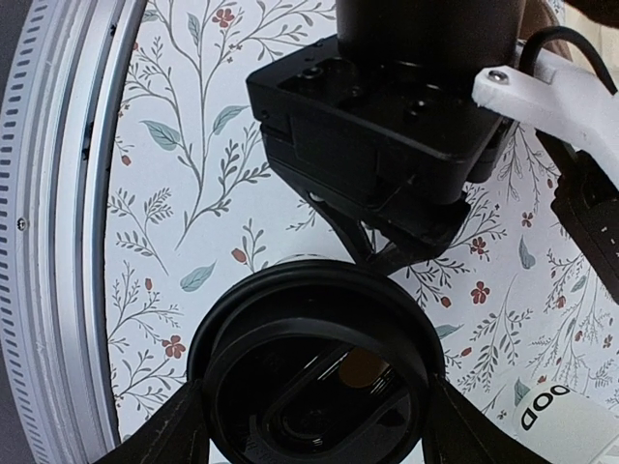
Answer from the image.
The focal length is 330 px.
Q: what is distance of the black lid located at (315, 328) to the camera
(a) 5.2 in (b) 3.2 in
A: b
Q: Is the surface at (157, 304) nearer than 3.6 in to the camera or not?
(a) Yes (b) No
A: b
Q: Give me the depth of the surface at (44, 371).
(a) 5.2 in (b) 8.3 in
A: b
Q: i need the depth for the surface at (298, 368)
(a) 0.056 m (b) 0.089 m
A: b
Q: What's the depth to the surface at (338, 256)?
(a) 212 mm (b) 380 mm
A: a
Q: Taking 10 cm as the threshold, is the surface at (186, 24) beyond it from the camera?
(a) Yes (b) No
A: a
